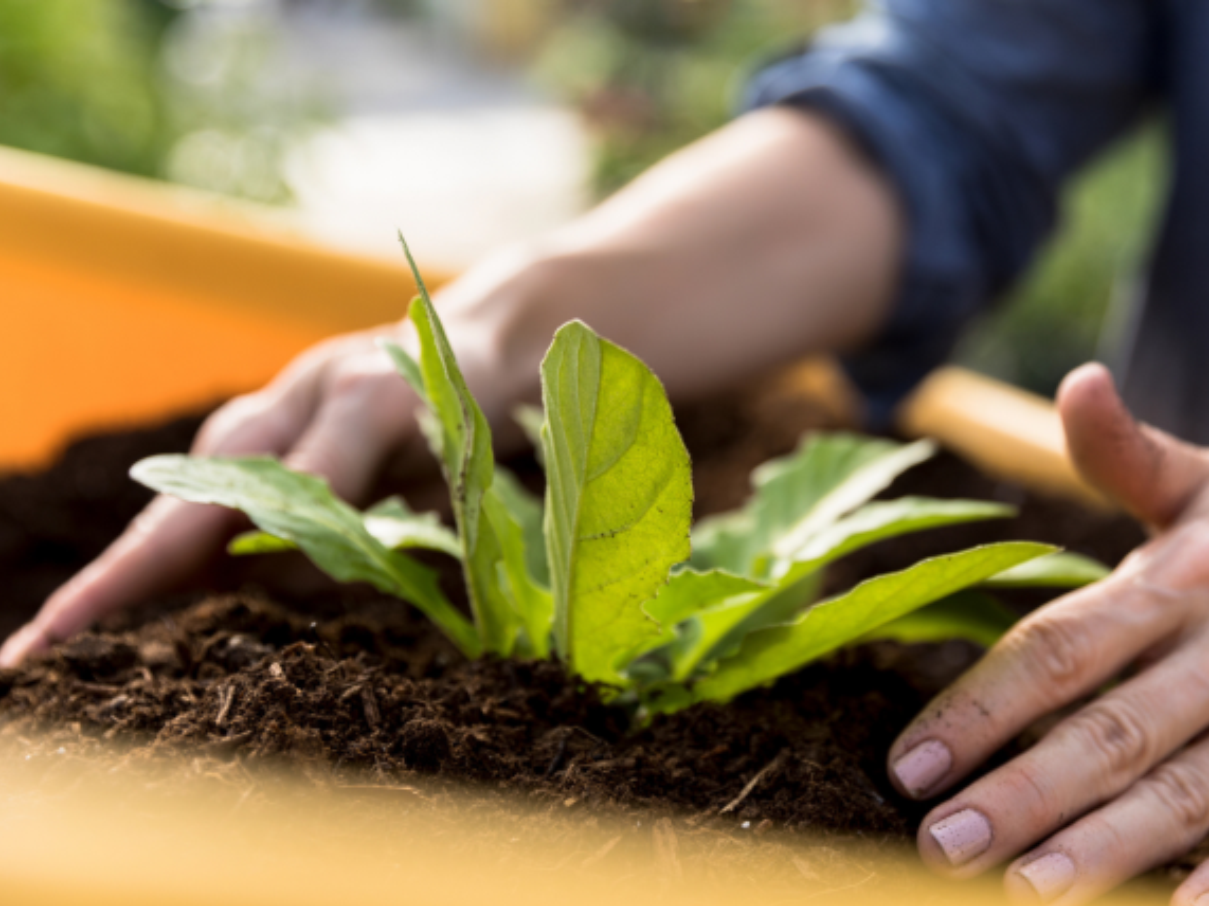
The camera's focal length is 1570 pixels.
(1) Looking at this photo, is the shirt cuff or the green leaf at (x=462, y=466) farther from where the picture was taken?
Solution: shirt cuff
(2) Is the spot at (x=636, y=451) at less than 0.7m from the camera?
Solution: yes
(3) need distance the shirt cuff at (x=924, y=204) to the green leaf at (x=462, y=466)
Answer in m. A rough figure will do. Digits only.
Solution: 0.32
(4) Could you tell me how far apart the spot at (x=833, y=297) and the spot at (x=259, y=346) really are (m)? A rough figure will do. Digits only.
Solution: 0.24
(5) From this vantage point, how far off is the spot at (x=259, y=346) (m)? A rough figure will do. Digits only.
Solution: 0.66
